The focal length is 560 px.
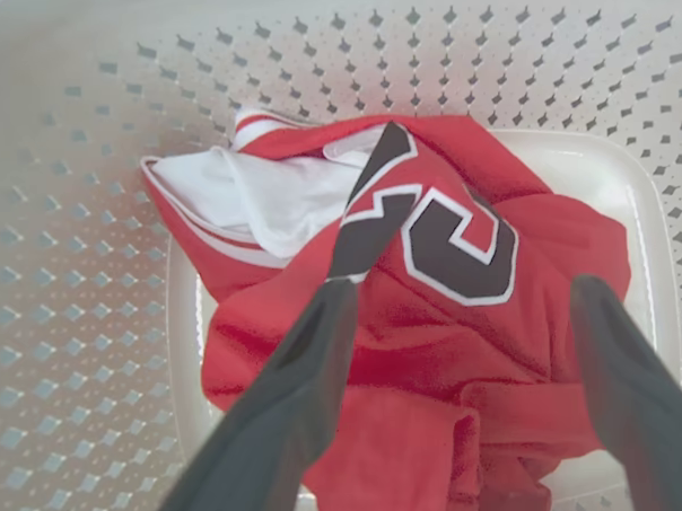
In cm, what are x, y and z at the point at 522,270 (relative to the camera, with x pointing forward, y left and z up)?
(18.2, -6.1, -0.5)

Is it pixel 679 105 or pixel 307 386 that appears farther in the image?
pixel 679 105

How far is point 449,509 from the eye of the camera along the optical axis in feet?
0.493

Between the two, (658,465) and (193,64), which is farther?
(193,64)

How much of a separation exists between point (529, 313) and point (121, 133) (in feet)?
0.554

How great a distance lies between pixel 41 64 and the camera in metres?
0.191

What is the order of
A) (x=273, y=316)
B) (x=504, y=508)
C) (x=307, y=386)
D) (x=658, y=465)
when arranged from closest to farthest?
(x=658, y=465)
(x=307, y=386)
(x=273, y=316)
(x=504, y=508)

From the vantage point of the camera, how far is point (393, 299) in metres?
0.178

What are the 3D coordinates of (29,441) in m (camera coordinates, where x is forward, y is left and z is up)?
(0.208, 0.100, -0.062)

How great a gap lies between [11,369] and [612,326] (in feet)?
0.639

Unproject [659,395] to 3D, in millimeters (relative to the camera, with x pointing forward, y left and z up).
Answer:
(67, -42, -19)

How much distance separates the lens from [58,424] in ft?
0.727

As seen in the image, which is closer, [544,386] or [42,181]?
[544,386]

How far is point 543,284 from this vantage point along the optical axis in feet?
0.605

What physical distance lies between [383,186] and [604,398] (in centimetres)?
10.9

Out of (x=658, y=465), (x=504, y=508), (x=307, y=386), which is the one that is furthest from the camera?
(x=504, y=508)

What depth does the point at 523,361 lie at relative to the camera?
0.587 feet

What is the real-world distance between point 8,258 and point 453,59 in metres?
0.167

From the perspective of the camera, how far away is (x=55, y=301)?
22.8cm

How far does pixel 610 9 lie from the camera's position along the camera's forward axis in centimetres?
16.9

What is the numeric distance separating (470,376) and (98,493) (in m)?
0.149

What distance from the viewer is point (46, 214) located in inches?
8.81

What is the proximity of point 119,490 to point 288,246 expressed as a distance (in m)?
0.117
